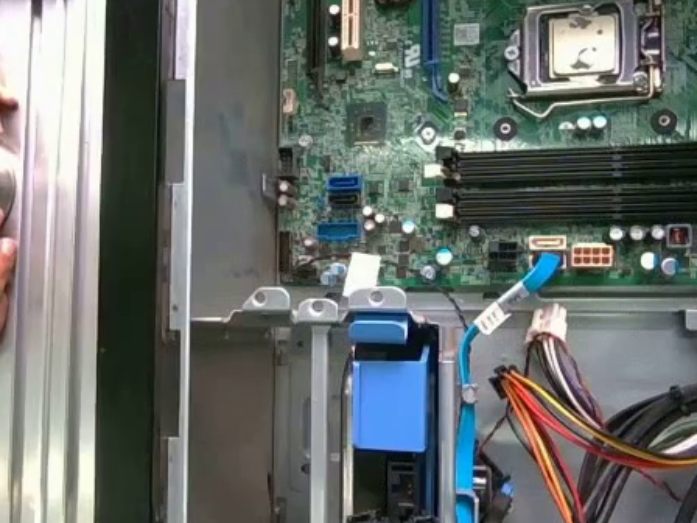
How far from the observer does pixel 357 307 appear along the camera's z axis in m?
0.18

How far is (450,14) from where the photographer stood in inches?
13.42

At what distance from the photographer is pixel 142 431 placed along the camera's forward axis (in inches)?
7.00

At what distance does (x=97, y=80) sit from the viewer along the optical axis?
401mm

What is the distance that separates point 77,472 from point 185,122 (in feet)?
0.92

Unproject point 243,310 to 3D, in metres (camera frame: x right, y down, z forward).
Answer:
(-0.033, 0.016, 0.192)

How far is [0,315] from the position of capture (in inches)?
15.40

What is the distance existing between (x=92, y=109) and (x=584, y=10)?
295 mm

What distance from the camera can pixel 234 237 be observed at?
0.968ft

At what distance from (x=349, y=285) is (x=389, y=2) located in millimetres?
169

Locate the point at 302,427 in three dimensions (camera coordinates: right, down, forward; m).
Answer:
(-0.026, 0.094, 0.343)

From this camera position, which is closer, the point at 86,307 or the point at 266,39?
the point at 266,39

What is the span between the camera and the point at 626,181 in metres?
0.31

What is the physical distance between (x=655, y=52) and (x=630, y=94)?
0.02 metres

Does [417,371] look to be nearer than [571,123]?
Yes

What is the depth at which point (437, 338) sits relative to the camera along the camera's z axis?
0.19 metres

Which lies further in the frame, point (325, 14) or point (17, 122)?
point (17, 122)
